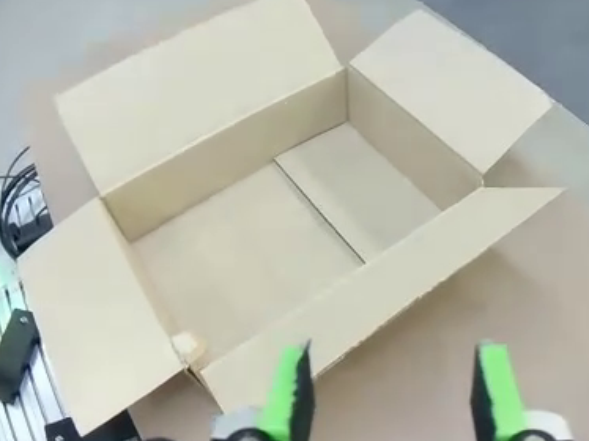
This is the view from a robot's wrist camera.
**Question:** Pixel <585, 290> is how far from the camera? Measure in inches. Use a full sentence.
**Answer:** The range from the camera to pixel <585, 290> is 23.1 in.

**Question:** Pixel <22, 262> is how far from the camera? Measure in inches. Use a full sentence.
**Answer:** The range from the camera to pixel <22, 262> is 23.0 in.

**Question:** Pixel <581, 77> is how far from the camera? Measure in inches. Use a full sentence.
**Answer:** The range from the camera to pixel <581, 77> is 81.5 in.

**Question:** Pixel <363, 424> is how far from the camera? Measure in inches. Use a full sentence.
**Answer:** The range from the camera to pixel <363, 424> is 21.0 in.

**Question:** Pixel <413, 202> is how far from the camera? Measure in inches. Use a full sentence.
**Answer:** The range from the camera to pixel <413, 202> is 27.1 in.

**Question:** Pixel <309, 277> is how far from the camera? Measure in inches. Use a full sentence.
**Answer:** The range from the camera to pixel <309, 277> is 25.2 in.

